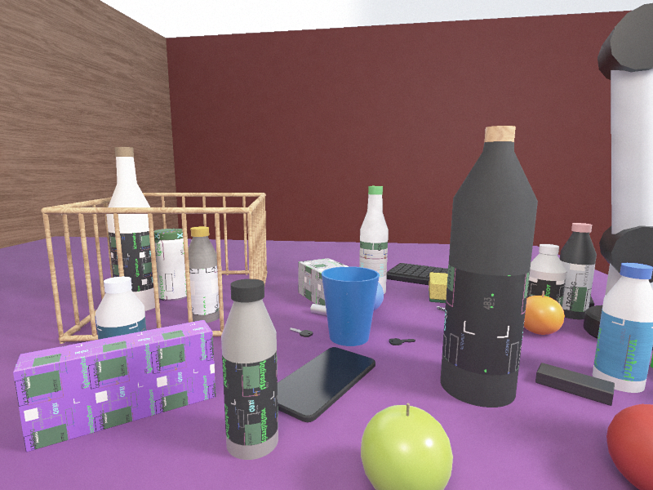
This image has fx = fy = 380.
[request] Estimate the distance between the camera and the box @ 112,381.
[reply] Maybe 15.4 inches.
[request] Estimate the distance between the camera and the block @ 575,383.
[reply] Maybe 18.1 inches.
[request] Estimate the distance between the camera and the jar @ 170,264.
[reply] Maybe 29.9 inches.
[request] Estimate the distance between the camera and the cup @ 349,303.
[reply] Maybe 22.2 inches.
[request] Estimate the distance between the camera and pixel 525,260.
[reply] Maybe 16.2 inches.
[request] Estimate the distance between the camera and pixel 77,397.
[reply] Maybe 14.8 inches.
